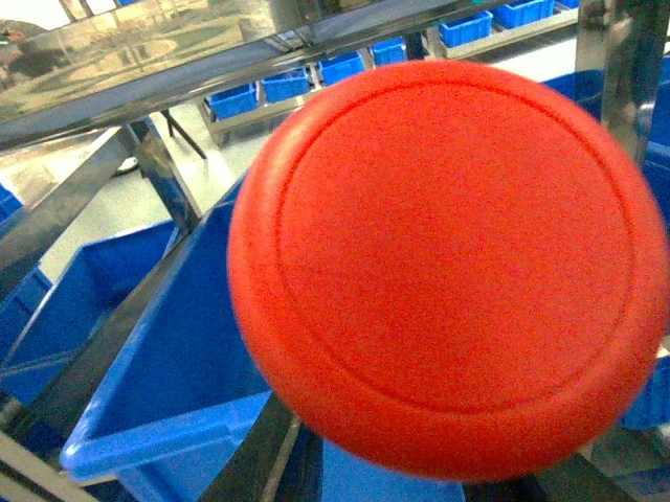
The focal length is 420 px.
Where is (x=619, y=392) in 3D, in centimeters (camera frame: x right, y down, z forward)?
(4.0, 1.9, 6.2)

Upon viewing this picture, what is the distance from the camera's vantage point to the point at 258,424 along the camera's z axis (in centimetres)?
7.4

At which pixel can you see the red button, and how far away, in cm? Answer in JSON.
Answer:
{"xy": [450, 267], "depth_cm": 6.6}

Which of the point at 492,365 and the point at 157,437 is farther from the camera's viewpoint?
the point at 157,437

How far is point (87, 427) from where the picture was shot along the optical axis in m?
0.30

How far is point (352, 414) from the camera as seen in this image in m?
0.06

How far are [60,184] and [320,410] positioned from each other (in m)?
0.83

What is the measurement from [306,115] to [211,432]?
0.804ft

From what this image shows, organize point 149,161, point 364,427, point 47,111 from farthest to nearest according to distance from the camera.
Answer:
point 149,161
point 47,111
point 364,427

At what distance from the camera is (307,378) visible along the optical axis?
0.203 ft

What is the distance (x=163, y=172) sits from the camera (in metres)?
1.05

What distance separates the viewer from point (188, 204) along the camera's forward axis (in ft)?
3.65

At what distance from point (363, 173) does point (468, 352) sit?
0.03 metres

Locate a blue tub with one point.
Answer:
(179, 357)

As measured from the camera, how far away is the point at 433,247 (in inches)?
2.62

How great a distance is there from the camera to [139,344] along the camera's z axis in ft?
1.24

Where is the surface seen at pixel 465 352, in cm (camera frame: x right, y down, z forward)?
(1.8, 1.4, 6.3)

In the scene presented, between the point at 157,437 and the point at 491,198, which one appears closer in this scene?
the point at 491,198
